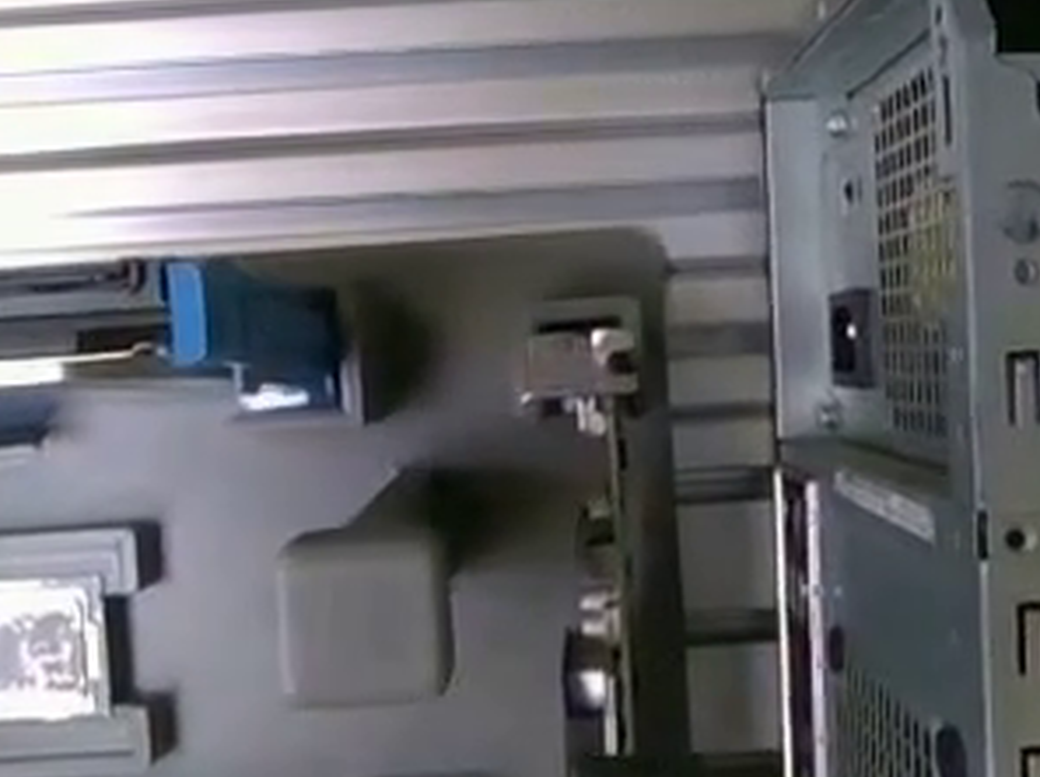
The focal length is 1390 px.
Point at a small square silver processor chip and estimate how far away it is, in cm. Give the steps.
Position in the image: (33, 631)
Opposite edges: (31, 577), (39, 717)
Span in pixels = √((39 - 31)² + (717 - 577)²) = 140 px
True span ≈ 3.7 cm
Depth = focal length × true span / span in pixels = 1390 × 3.7 / 140 = 36.7 cm
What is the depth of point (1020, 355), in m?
0.208
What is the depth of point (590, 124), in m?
0.379
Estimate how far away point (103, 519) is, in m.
0.370
